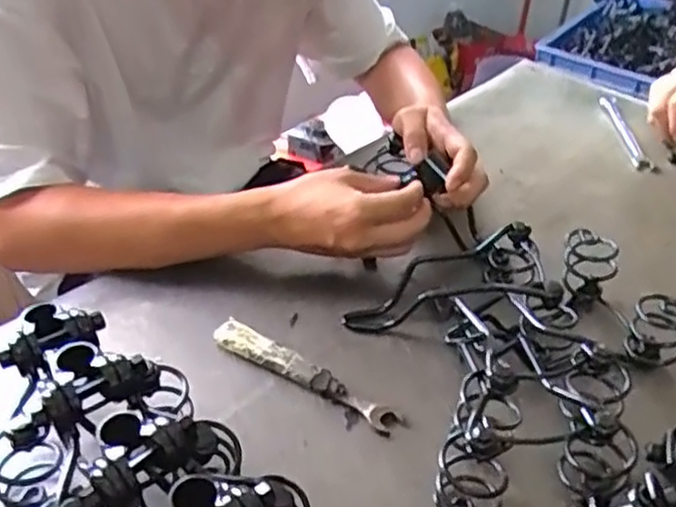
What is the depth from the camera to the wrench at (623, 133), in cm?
88.3
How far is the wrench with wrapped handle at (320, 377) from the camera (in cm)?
54.8
